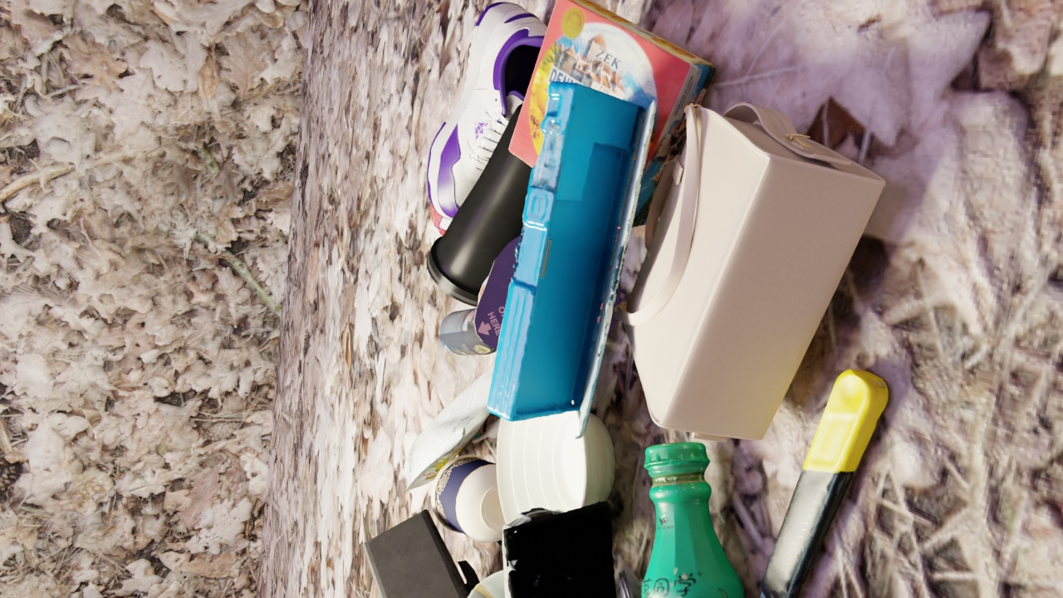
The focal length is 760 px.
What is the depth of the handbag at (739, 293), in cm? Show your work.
Edge pixels: (793, 125), (654, 422)
Real size across the view: about 22.1 cm
Apparent size = sqrt((793 - 654)^2 + (422 - 125)^2) = 328 px
Depth = focal length * real size / apparent size = 760 * 22.1 / 328 = 51.2 cm
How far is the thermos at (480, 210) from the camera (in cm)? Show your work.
Edge pixels: (521, 109), (427, 263)
Real size across the view: about 19.0 cm
Apparent size = sqrt((521 - 427)^2 + (263 - 109)^2) = 180 px
Depth = focal length * real size / apparent size = 760 * 19.0 / 180 = 80.2 cm
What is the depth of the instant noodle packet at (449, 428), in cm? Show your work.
Edge pixels: (492, 366), (408, 490)
Real size across the view: about 17.4 cm
Apparent size = sqrt((492 - 408)^2 + (490 - 366)^2) = 150 px
Depth = focal length * real size / apparent size = 760 * 17.4 / 150 = 88.2 cm
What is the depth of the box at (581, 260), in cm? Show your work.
Edge pixels: (604, 93), (534, 418)
Real size across the view: about 24.2 cm
Apparent size = sqrt((604 - 534)^2 + (418 - 93)^2) = 332 px
Depth = focal length * real size / apparent size = 760 * 24.2 / 332 = 55.4 cm
